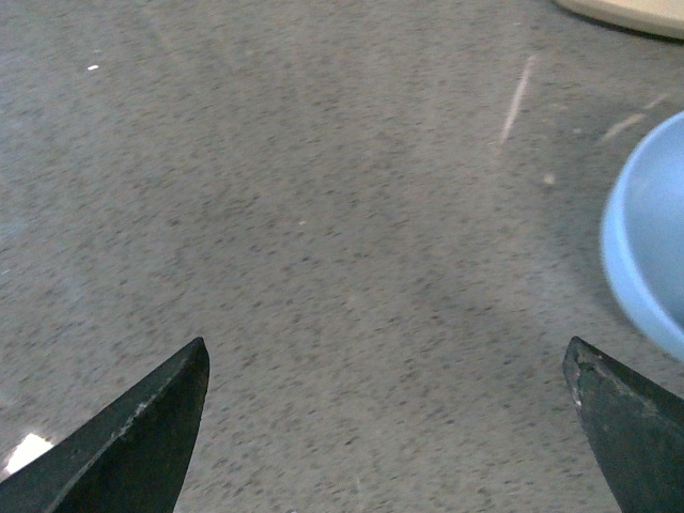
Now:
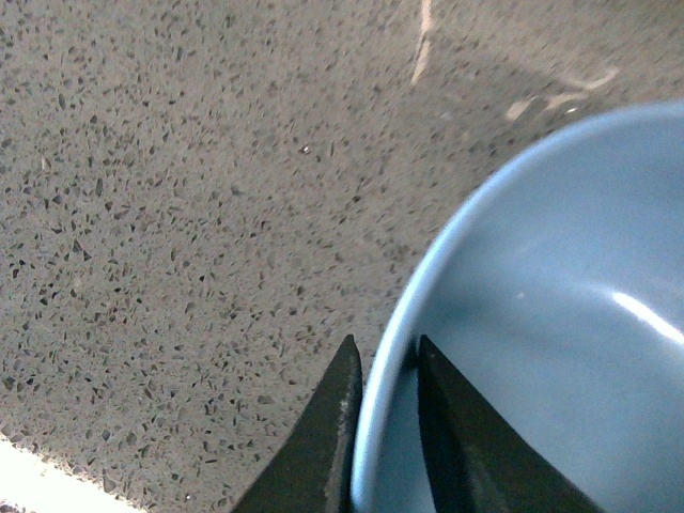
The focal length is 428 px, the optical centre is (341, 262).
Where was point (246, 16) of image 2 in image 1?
[450, 82]
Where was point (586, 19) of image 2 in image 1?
[638, 67]
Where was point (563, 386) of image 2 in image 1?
[648, 249]
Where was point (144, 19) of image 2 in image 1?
[398, 87]
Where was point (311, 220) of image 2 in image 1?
[499, 177]
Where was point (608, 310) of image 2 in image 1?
[669, 210]
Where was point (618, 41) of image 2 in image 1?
[659, 76]
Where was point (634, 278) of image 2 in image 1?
[681, 191]
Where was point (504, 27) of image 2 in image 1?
[591, 75]
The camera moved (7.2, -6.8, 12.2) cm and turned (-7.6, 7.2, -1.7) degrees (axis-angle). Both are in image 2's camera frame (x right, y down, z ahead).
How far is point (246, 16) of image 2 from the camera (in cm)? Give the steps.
In image 1: (450, 82)
Lens distortion: small
Without the rotation = (450, 82) rotated by (7.6, -7.2, 1.7) degrees = (406, 19)
Disparity in x = 406 - 246 = 160 px
Pixels from centre = 406 - 341 = 65 px
Depth = (focal length * move right - pixels from centre * move ahead) / disparity = (428 * 7.2 - 65 * 12.2) / 160 = (3081.6 - 793) / 160 = 2288.6 / 160 = 14.3 cm
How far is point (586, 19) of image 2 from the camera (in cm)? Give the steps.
In image 1: (638, 67)
Lens distortion: small
Without the rotation = (638, 67) rotated by (7.6, -7.2, 1.7) degrees = (587, 21)
Disparity in y = 21 - 19 = 2 px, too small to triangulate
Estimated depth ~ 14.9 cm
